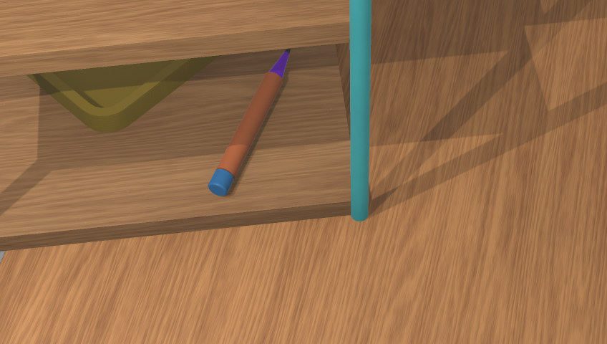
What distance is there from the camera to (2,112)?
837 mm

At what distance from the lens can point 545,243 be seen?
777 millimetres

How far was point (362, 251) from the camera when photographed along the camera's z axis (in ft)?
2.56

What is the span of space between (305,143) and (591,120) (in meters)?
0.20

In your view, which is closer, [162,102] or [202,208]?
[202,208]

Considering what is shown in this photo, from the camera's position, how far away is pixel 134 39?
640mm

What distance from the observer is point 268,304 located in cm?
75.8

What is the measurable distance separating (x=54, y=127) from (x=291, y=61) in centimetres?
17.4

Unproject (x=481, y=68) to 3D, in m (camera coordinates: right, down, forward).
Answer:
(0.130, -0.075, 0.866)

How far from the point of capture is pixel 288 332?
0.75 metres

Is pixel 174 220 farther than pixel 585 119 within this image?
No

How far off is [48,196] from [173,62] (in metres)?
0.13

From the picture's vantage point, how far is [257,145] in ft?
2.66

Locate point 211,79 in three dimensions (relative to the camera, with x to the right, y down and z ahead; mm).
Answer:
(-66, -66, 847)

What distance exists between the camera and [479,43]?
0.88 meters

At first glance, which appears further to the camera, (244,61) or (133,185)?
(244,61)

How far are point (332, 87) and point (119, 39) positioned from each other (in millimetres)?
232
